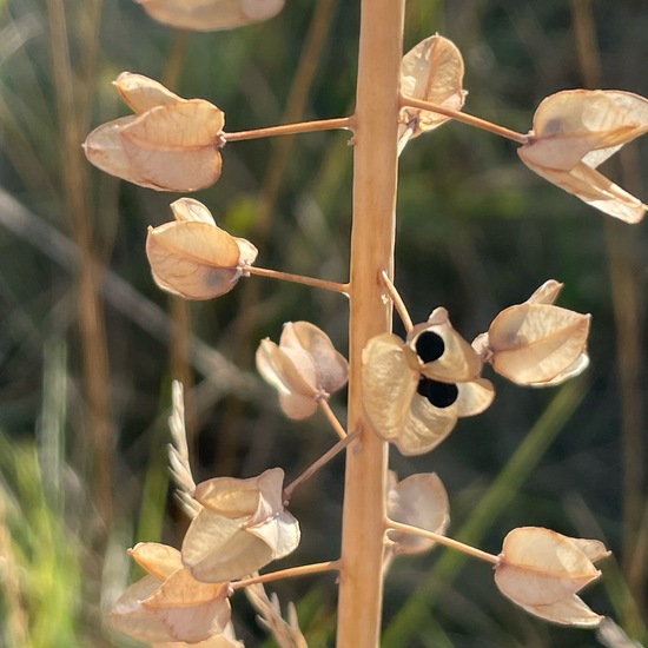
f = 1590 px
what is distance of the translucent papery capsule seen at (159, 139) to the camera 0.180 meters
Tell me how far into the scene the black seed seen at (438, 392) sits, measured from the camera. 0.170 meters
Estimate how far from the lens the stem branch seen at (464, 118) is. 0.183 meters
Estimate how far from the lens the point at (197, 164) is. 0.184 meters
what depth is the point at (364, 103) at 0.178 meters
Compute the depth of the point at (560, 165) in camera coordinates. 0.181 meters
